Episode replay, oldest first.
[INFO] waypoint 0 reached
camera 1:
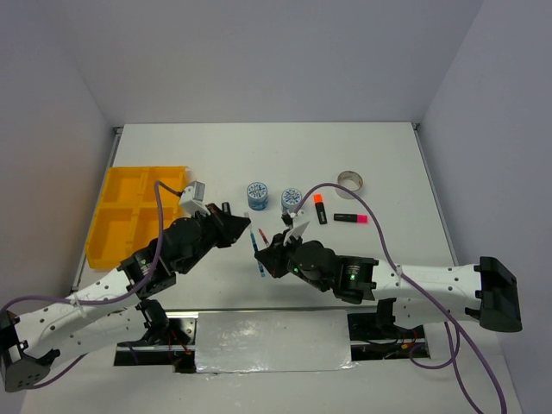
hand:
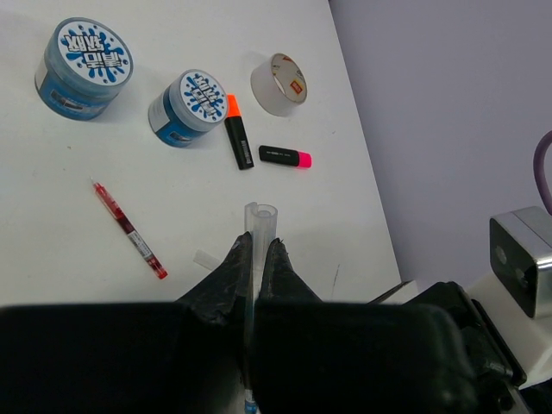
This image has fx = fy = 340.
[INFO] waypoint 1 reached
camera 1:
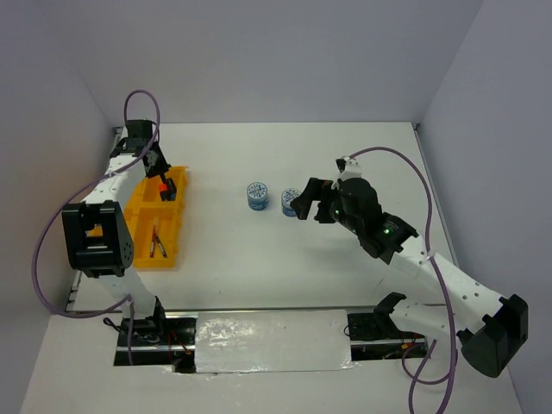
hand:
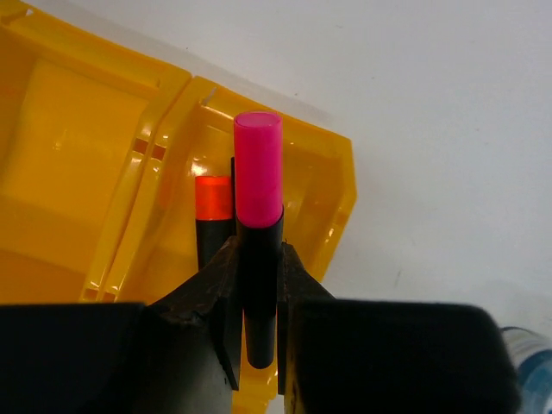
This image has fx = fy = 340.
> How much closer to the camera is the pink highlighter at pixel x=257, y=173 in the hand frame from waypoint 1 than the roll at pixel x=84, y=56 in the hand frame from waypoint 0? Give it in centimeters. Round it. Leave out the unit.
18
